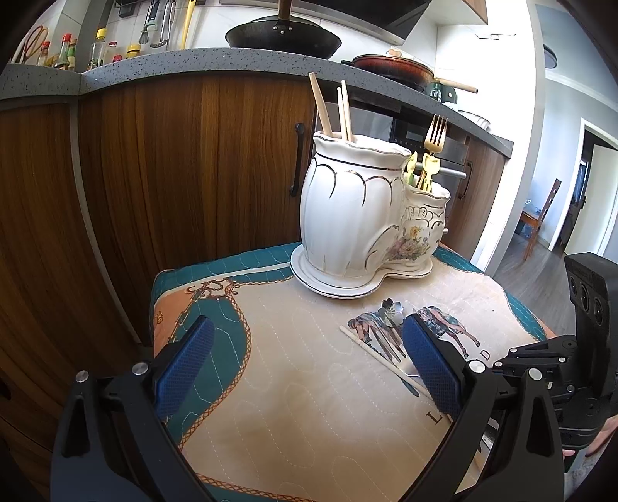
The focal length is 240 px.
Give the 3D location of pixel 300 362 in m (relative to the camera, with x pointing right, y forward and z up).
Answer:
(-0.004, 0.169, -0.083)

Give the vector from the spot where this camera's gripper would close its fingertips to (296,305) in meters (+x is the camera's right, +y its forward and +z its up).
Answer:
(-0.008, 0.089, -0.014)

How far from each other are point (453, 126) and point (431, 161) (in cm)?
49.7

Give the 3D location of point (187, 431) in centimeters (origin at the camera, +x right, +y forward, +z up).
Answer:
(-7.5, 10.5, -11.3)

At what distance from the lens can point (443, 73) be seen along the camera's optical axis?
901mm

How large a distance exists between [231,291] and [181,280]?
0.060 metres

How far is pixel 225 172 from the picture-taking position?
399mm

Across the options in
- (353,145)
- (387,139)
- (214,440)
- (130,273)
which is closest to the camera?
(214,440)

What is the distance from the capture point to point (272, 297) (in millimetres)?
222

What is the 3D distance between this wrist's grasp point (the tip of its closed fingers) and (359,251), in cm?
8.1

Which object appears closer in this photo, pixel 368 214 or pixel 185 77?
pixel 368 214

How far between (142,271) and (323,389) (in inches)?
17.98

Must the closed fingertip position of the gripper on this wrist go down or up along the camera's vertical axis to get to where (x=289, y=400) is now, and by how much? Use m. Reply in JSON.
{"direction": "down", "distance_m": 0.066}

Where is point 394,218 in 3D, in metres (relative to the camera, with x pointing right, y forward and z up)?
(0.071, 0.181, 0.028)

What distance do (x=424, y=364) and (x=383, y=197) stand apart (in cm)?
12.2

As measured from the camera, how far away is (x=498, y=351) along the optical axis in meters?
0.175

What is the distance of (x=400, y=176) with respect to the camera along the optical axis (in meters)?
0.172

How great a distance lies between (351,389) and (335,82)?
18.29 inches

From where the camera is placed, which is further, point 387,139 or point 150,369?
point 387,139

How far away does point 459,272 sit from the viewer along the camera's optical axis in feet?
0.977

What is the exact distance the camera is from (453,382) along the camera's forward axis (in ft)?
0.199

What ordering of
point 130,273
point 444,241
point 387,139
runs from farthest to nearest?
point 444,241, point 387,139, point 130,273

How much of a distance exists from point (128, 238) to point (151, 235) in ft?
0.173

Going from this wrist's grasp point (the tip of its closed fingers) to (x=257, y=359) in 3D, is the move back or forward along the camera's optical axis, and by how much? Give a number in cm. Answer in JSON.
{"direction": "forward", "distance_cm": 3.4}

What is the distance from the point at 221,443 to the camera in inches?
4.10

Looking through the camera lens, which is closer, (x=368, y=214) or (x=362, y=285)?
(x=368, y=214)

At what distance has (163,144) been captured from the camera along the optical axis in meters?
0.321
